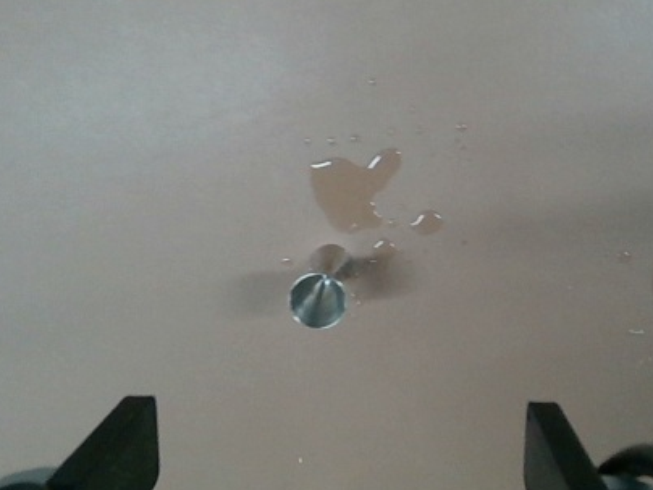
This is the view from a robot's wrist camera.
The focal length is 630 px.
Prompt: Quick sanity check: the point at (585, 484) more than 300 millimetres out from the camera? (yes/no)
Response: no

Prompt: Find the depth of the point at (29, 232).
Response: around 661 millimetres

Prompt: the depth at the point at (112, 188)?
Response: around 641 millimetres

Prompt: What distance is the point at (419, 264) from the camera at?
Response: around 625 millimetres

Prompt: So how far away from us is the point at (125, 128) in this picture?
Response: around 625 millimetres

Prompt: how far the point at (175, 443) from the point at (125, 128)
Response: around 335 millimetres

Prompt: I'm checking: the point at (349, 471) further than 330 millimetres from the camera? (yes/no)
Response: yes

